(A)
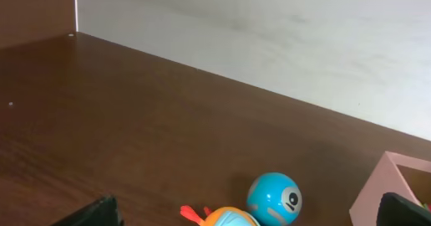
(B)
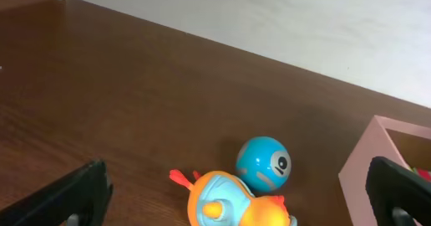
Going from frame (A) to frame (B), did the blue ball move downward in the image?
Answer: No.
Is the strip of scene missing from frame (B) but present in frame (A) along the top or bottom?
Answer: Top.
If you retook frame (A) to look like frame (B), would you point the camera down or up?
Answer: Down.
